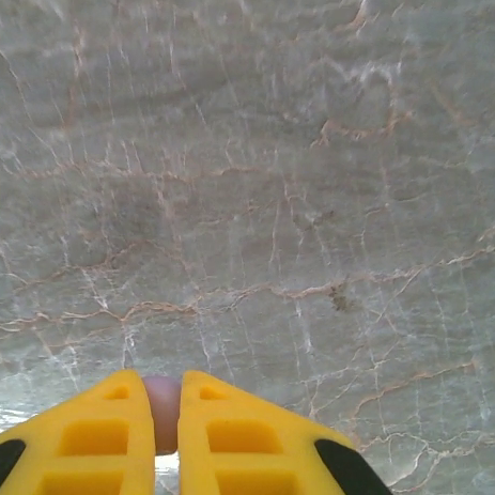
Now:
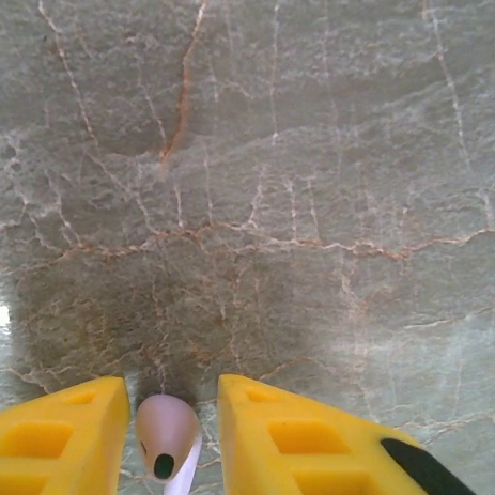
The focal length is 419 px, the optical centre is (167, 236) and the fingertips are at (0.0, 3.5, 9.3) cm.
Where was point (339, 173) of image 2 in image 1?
[147, 138]
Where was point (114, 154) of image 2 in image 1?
[40, 128]
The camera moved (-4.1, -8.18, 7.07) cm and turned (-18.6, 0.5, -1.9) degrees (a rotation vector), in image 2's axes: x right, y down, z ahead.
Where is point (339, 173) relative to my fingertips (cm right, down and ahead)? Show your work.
Same point in image 1: (147, 138)
Lens distortion: small
Without the rotation = (147, 138) rotated by (18.6, -0.5, 1.9) degrees = (146, -24)
Parallax in y = -24 - 173 = -197 px
Pixels from centre = -24 - 236 = -260 px
Depth = (focal length * move down - pixels from centre * move ahead) / parallax = (419 * (-8.18) - (-260) * 7.07) / (-197) = (-3427.42 - (-1838.2)) / (-197) = -1589.22 / (-197) = 8.1 cm
Right of the camera = (x - centre x) * depth / focal length = (339 - 167) * 8.1 / 419 = 3.3 cm
Down from the camera = (y - centre y) * depth / focal length = (173 - 236) * 8.1 / 419 = -1.2 cm
Offset = (right, down, depth) - fingertips = (3.3, -1.2, 8.1) - (0.0, 3.5, 9.3) = (3.3, -4.7, -1.2) cm
Would closing now pinch that exact spot? no
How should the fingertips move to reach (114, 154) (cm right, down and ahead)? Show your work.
Same point in image 1: (40, 128)
Lens distortion: small
Without the rotation = (40, 128) rotated by (18.6, -0.5, 1.9) degrees = (22, -43)
Parallax in y = -43 - 154 = -197 px
Pixels from centre = -43 - 236 = -279 px
Depth = (focal length * move down - pixels from centre * move ahead) / parallax = (419 * (-8.18) - (-279) * 7.07) / (-197) = (-3427.42 - (-1972.53)) / (-197) = -1454.89 / (-197) = 7.4 cm
Right of the camera = (x - centre x) * depth / focal length = (114 - 167) * 7.4 / 419 = -0.9 cm
Down from the camera = (y - centre y) * depth / focal length = (154 - 236) * 7.4 / 419 = -1.4 cm
Offset = (right, down, depth) - fingertips = (-0.9, -1.4, 7.4) - (0.0, 3.5, 9.3) = (-0.9, -4.9, -1.9) cm
Would closing now pinch that exact spot? no
